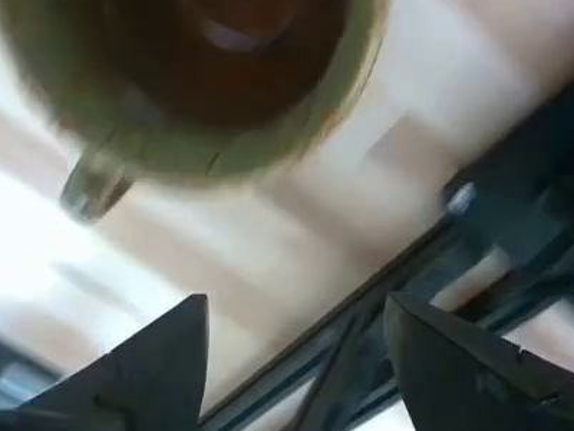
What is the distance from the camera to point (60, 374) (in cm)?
37.0

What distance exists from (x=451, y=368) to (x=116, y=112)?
0.12 meters

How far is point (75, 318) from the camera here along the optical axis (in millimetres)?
337

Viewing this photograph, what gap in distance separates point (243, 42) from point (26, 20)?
115 millimetres

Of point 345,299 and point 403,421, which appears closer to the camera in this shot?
point 345,299

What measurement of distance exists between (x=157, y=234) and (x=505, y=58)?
21.6 cm

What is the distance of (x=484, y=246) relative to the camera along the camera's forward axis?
0.830 feet

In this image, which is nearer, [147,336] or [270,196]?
[147,336]

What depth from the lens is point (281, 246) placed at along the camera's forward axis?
29.3 centimetres

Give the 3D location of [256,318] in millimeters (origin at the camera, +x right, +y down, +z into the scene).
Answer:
(-22, 72, 325)

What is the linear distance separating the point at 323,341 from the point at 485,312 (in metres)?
0.10

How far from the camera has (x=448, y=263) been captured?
0.865 feet

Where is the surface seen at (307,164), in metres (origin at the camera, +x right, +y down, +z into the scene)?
(0.011, -0.028, 0.264)

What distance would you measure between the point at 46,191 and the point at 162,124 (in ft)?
0.54

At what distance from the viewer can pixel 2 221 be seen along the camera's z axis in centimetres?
29.6

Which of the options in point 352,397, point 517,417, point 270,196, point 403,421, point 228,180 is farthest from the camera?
point 403,421

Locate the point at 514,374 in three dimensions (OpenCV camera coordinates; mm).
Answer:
(32, 22, 67)

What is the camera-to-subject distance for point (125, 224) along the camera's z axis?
29.1 centimetres

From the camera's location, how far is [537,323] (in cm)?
29.8

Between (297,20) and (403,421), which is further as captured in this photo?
(403,421)

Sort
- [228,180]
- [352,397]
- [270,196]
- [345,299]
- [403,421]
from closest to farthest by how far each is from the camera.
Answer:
[228,180] < [352,397] < [270,196] < [345,299] < [403,421]

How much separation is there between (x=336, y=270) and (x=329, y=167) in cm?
7.3

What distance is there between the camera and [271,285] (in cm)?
30.9
